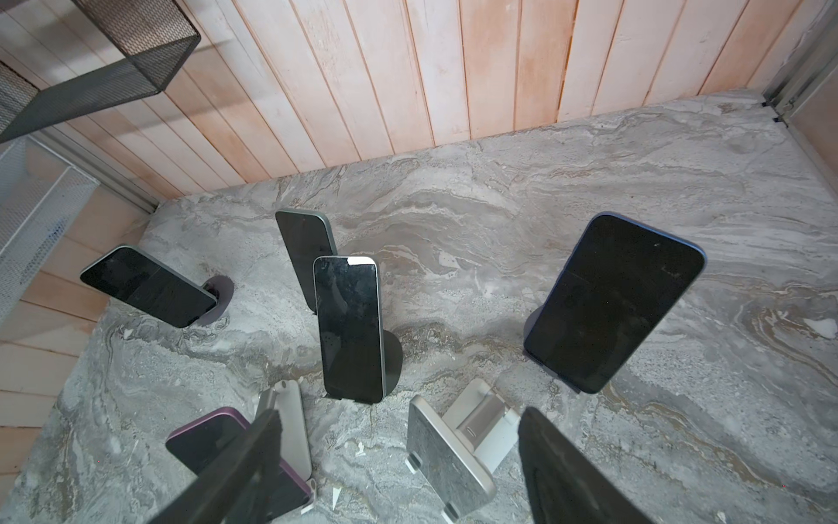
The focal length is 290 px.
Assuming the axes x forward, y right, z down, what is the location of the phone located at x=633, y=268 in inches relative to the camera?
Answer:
[8.4, 6.8, 0.3]
